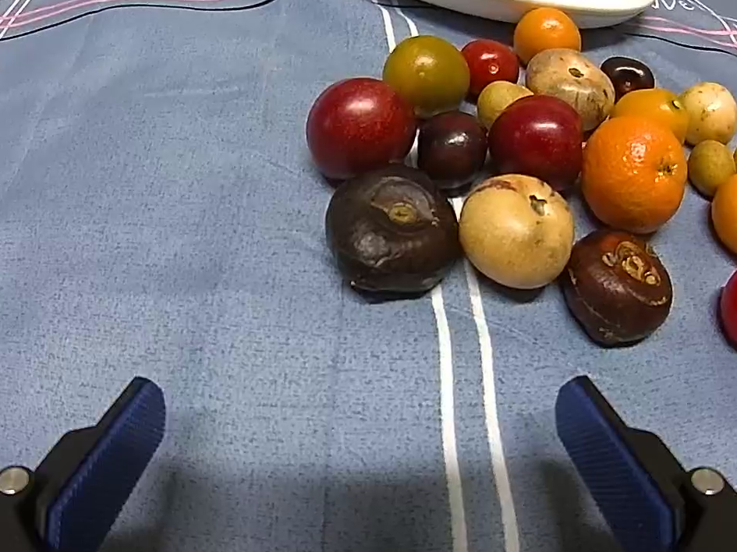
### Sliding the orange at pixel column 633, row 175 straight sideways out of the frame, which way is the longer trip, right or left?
left

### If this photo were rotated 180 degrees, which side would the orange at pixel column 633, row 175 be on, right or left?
left

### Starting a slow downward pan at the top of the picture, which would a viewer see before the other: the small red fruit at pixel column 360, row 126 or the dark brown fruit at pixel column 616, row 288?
the small red fruit

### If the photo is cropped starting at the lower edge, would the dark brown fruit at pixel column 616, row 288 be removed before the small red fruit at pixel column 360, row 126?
yes

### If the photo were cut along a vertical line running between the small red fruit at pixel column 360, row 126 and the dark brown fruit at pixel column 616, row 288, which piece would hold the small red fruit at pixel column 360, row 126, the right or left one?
left

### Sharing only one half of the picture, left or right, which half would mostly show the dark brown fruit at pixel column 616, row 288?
right

